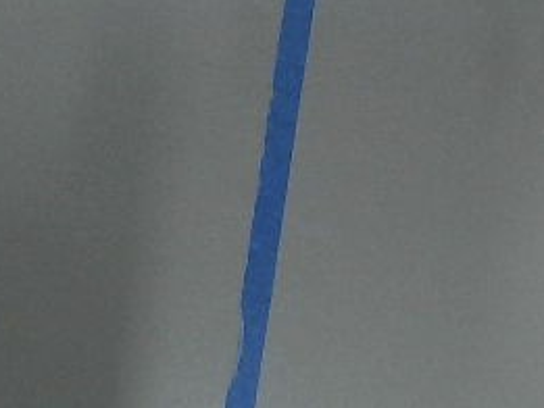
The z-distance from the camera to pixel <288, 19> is 0.32 meters.
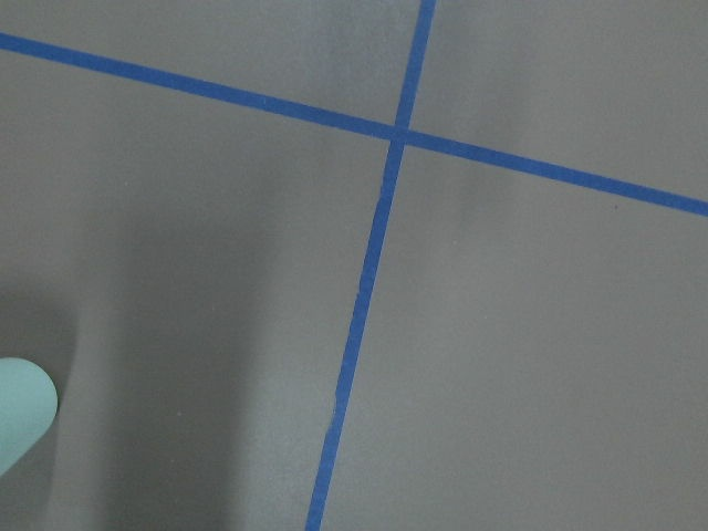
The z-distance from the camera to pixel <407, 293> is 0.35 meters.
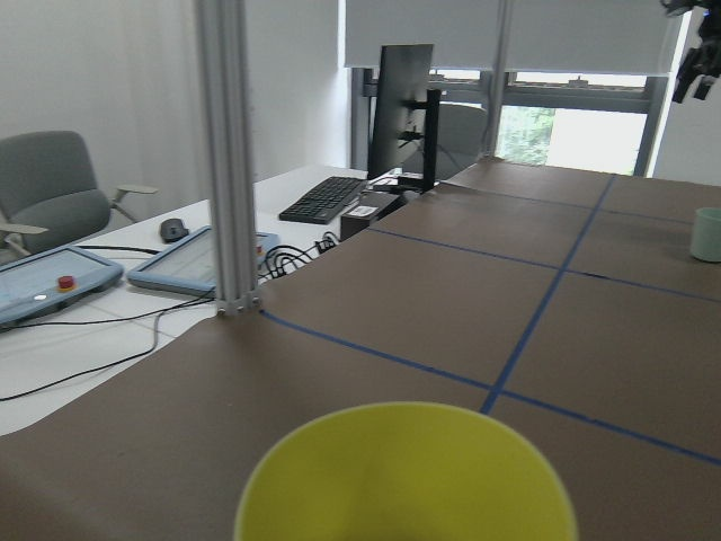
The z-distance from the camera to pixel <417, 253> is 0.98 meters.
